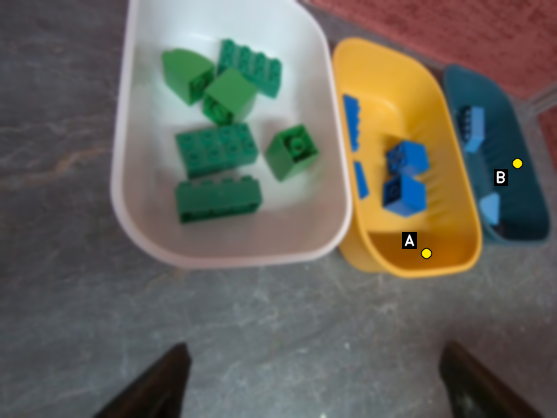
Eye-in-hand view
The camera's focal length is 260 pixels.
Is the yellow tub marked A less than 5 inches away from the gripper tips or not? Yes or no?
No
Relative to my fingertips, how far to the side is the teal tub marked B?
12.4 inches to the right
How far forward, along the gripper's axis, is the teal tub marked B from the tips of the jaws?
Around 12.5 inches
